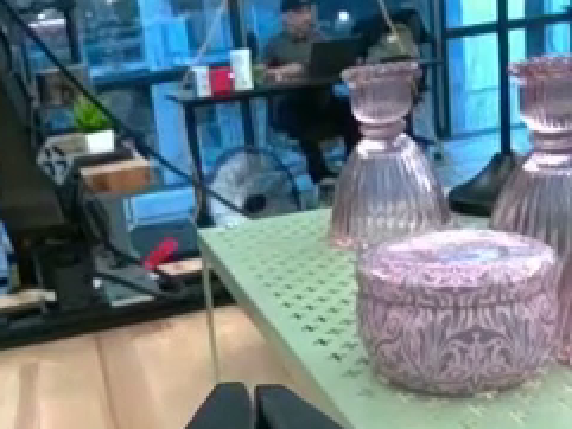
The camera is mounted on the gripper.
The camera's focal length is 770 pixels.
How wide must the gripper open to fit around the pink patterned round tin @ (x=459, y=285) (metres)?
0.060 meters
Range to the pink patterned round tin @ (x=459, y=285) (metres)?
0.226 meters
